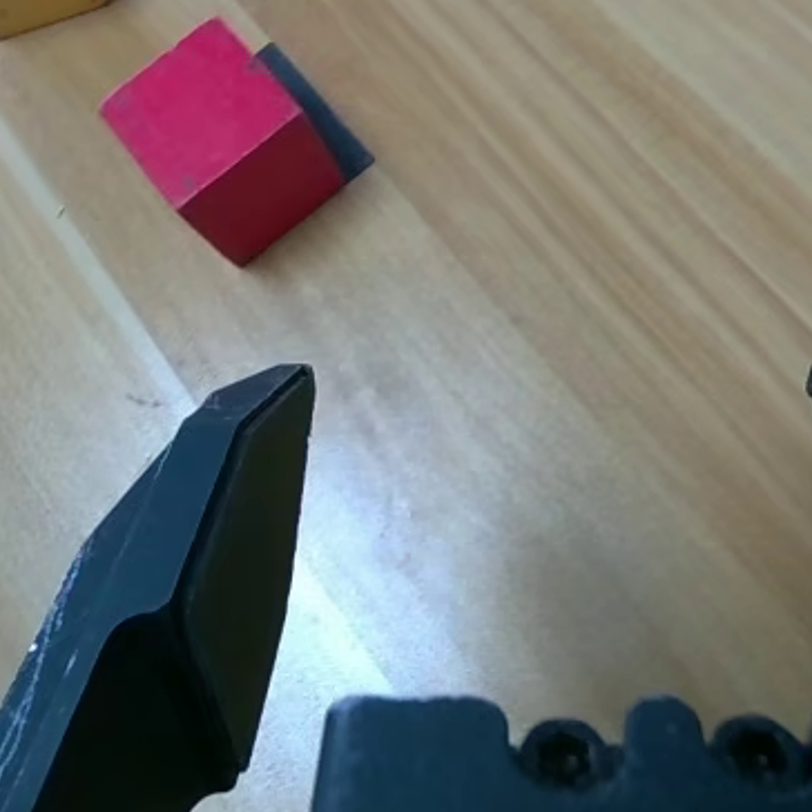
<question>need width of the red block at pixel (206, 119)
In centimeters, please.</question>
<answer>5.4 centimeters</answer>
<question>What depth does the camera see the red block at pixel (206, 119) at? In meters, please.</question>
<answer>0.217 meters</answer>
